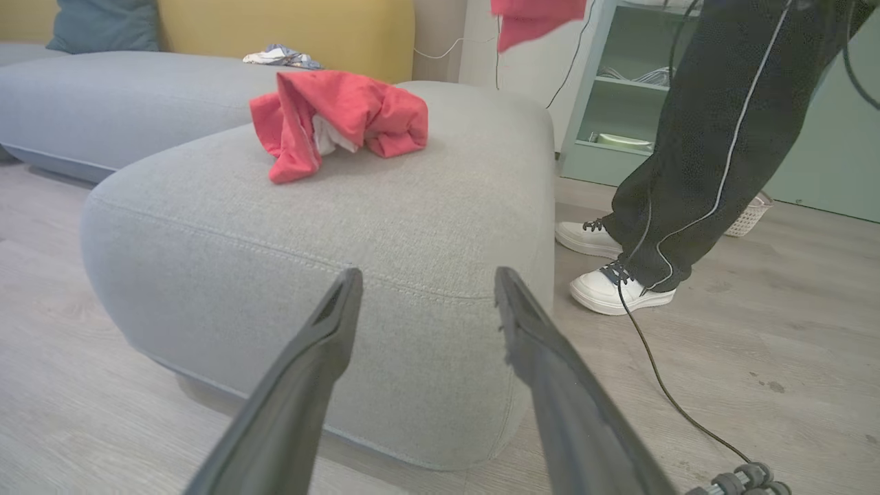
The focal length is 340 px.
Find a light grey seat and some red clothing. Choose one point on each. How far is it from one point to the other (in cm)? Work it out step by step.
Light grey seat: pixel (218, 248), depth ~ 31.3 cm
Red clothing: pixel (377, 114), depth ~ 38.2 cm
Offset across the image ~ 20.3 cm
Depth offset = 38.2 - 31.3 = 6.9 cm
Straight-line distance = sqrt(offset across the image**2 + depth offset**2) = sqrt(20.3**2 + 6.9**2) = 21.4 cm
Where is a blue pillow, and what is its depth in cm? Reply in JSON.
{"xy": [99, 25], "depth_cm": 117.9}
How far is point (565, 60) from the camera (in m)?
1.379
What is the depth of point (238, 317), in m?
0.328
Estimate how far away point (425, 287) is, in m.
0.284
